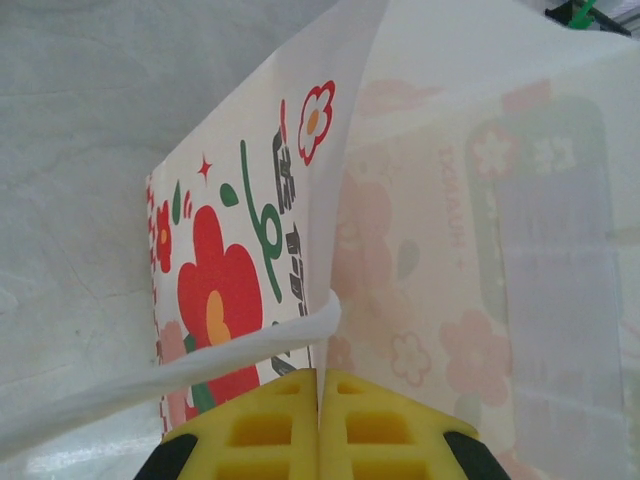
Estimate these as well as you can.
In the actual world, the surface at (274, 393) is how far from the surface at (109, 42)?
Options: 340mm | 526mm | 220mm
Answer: 340mm
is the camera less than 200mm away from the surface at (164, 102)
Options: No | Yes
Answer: No
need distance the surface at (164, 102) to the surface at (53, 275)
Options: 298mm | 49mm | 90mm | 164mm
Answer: 164mm
